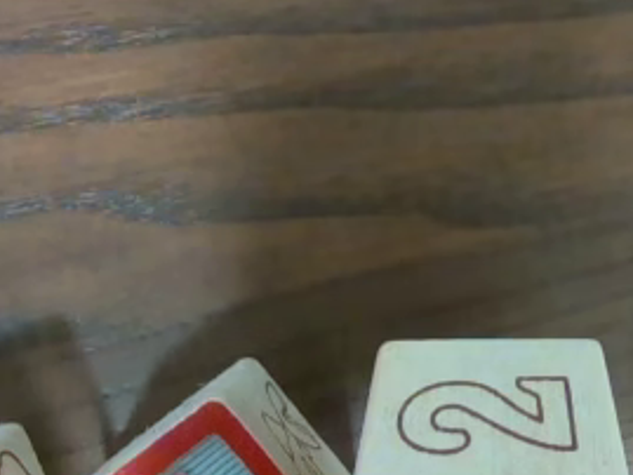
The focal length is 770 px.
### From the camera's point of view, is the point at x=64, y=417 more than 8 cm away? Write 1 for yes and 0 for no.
1

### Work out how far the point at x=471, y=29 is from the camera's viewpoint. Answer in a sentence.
The point at x=471, y=29 lies at roughly 13 cm from the camera.

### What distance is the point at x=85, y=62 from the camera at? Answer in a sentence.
The estimated depth of the point at x=85, y=62 from the camera is 13 cm.

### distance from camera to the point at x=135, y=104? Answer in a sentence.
The picture puts the point at x=135, y=104 at a depth of 13 cm.

